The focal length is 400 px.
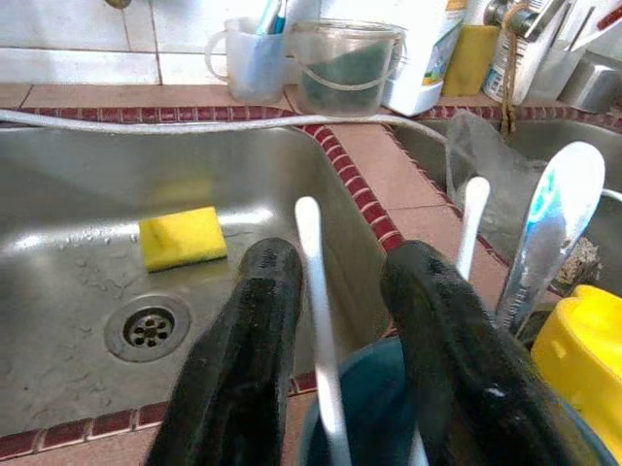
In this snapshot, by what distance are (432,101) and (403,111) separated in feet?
0.158

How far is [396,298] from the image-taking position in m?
0.093

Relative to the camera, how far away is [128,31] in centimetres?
43.0

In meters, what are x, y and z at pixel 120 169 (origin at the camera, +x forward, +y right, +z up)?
(0.434, -0.216, 0.069)

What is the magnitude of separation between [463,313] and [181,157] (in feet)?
1.392

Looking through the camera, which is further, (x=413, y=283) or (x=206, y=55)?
(x=206, y=55)

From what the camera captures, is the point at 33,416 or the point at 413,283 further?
the point at 33,416

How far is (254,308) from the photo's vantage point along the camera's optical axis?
69mm

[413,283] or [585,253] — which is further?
[585,253]

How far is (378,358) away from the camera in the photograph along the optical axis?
0.122m

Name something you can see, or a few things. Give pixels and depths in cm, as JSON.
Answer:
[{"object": "thin white utensil handle", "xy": [317, 292], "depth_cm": 10.0}, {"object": "yellow sponge", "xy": [182, 237], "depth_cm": 46.4}]

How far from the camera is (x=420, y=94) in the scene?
471 millimetres

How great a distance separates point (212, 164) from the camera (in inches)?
18.03

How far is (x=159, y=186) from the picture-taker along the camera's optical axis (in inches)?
18.17

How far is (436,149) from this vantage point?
48.7cm

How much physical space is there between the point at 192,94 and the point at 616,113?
64.0 centimetres

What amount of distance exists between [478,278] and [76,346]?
0.377m

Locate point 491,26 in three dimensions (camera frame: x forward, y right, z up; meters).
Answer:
(0.528, 0.244, 0.280)
